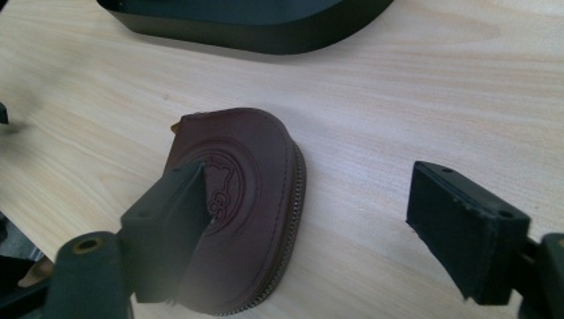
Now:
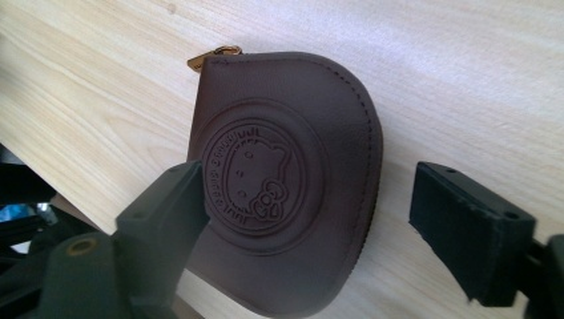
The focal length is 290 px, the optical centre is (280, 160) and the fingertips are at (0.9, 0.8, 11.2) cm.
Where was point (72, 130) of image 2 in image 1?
[68, 189]
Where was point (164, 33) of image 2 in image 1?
[158, 112]
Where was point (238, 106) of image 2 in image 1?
[200, 144]
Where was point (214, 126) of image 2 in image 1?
[182, 159]
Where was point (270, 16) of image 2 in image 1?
[232, 97]
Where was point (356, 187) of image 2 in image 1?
[278, 188]
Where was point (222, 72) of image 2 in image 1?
[192, 124]
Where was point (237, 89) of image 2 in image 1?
[201, 133]
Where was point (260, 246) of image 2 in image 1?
[208, 243]
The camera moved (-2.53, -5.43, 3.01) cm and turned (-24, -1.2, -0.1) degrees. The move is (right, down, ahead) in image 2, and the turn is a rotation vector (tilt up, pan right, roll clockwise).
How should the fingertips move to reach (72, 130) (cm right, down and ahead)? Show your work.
Match in image 1: (68, 189)
Lens distortion: small
Corrected for the turn = (68, 189) rotated by (24, 1.2, 0.1) degrees = (67, 64)
Disparity in y = 64 - 130 = -66 px
Pixels from centre = 64 - 160 = -96 px
Depth = (focal length * move down - pixels from centre * move ahead) / disparity = (290 * (-5.43) - (-96) * 3.01) / (-66) = (-1574.7 - (-288.96)) / (-66) = -1285.74 / (-66) = 19.5 cm
Right of the camera ~ -14.2 cm
Down from the camera ~ -2.0 cm
From the fingertips = (right, down, depth) - fingertips = (-14.2, -2.0, 19.5) - (0.9, 0.8, 11.2) = (-15.1, -2.8, 8.3) cm
Would the fingertips close on that exact spot? no
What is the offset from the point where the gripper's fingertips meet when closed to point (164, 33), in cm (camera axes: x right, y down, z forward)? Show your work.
Match in image 1: (158, 112)
Lens distortion: small
Corrected for the turn = (158, 112) rotated by (24, 1.2, 0.1) degrees = (144, -30)
Disparity in y = -30 - 33 = -63 px
Pixels from centre = -30 - 160 = -190 px
Depth = (focal length * move down - pixels from centre * move ahead) / disparity = (290 * (-5.43) - (-190) * 3.01) / (-63) = (-1574.7 - (-571.9)) / (-63) = -1002.8 / (-63) = 15.9 cm
Right of the camera = (x - centre x) * depth / focal length = (164 - 280) * 15.9 / 290 = -6.4 cm
Down from the camera = (y - centre y) * depth / focal length = (33 - 160) * 15.9 / 290 = -7.0 cm
From the fingertips = (right, down, depth) - fingertips = (-6.4, -7.0, 15.9) - (0.9, 0.8, 11.2) = (-7.3, -7.8, 4.7) cm
Would the fingertips close on that exact spot? no
